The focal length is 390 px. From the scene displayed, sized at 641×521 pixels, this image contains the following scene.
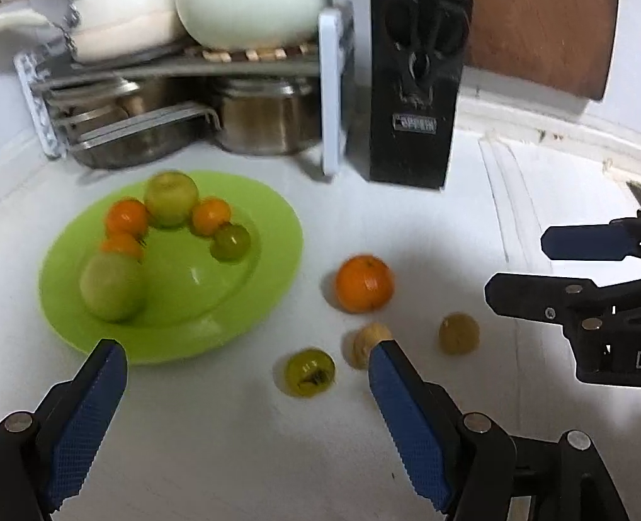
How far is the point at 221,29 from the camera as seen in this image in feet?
0.962

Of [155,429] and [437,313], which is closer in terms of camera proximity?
[155,429]

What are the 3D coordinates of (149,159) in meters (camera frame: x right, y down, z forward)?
(-0.202, -0.121, 0.420)

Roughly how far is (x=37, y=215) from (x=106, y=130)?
0.132 meters

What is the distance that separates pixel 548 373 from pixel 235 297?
0.763 feet

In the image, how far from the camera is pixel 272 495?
0.179 meters

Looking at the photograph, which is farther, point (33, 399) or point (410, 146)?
point (410, 146)

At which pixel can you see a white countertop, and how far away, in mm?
(227,496), 176 mm

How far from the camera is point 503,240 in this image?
334mm

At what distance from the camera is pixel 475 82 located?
1.547 feet

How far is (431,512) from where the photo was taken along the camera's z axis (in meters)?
0.173

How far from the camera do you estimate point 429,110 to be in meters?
0.339

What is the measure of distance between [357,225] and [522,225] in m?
0.173

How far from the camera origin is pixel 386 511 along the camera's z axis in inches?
6.84

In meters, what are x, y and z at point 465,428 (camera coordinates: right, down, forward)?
(0.034, 0.038, 0.078)

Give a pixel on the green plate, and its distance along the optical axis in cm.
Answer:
(252, 295), 26.3 cm

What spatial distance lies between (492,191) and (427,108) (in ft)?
0.402

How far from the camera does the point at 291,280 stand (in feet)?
0.878

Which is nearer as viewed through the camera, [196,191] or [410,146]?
[196,191]
